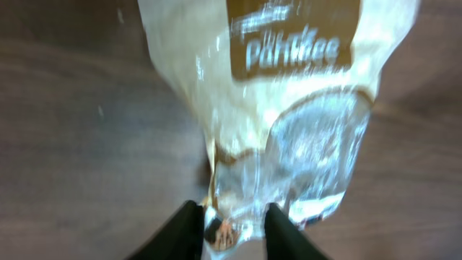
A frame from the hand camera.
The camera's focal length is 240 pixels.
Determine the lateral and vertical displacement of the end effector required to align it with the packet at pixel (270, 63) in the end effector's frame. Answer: right 23 millimetres, up 48 millimetres
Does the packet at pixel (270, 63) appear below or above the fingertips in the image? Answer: above
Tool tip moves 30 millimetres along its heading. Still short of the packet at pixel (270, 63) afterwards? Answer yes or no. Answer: yes
